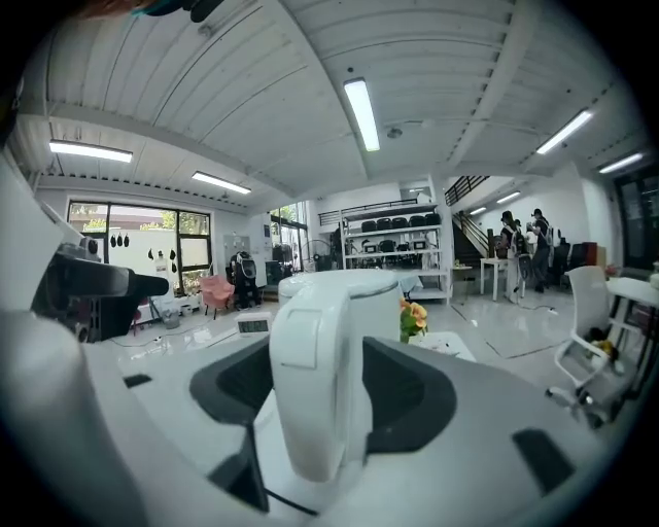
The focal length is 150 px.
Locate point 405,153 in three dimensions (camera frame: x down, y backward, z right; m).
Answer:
(-2.125, -2.450, 1.594)

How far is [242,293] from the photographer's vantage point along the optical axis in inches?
141.73

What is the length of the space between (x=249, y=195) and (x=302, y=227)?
10.125 feet

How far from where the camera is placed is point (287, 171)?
2.96 metres

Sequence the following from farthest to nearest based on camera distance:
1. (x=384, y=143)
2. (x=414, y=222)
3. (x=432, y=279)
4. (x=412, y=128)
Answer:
(x=432, y=279)
(x=414, y=222)
(x=384, y=143)
(x=412, y=128)

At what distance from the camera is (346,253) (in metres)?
3.30

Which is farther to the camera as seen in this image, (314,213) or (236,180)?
(314,213)

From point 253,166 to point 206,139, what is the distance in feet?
3.49

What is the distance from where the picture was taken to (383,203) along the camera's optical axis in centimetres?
753.1

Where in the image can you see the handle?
[317, 382]

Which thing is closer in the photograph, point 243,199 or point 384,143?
point 384,143

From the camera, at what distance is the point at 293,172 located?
3017 millimetres

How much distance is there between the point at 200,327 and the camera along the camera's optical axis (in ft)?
7.50

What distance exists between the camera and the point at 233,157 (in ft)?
7.15

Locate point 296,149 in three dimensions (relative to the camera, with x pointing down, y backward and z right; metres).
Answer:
(-1.931, -2.285, -0.456)

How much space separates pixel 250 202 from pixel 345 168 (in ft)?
9.66

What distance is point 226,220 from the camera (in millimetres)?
4109

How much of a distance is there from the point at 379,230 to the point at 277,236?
4.00 meters
